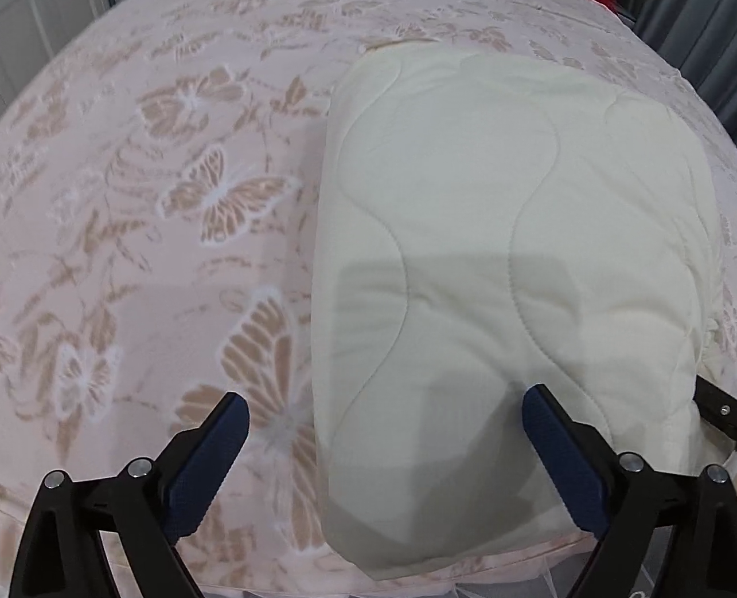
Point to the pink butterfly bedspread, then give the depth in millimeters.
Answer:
[153, 204], 246 millimeters

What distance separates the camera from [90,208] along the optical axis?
0.24 m

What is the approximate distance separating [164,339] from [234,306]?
0.05 m

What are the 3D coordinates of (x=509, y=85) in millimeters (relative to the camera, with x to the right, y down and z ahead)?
(79, -122, 163)

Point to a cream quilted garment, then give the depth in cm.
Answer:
(509, 262), 13.1 cm

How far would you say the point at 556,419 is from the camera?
0.09m

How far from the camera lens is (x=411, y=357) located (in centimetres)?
12.6

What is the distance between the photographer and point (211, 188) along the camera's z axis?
0.840 ft

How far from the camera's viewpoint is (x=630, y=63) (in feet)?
1.72

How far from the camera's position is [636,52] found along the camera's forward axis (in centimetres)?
59.1

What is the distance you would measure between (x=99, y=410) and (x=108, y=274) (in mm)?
103

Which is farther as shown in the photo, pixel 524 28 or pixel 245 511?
pixel 524 28

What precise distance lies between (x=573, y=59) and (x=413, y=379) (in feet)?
2.18

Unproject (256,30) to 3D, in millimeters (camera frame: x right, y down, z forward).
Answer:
(-171, -393, 388)

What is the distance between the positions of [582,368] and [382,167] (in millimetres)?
121

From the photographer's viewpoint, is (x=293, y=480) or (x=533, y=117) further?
(x=293, y=480)

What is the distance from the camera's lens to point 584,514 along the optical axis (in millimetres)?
61

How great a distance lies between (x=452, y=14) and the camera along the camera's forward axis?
45.6cm

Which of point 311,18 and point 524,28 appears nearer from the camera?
point 311,18
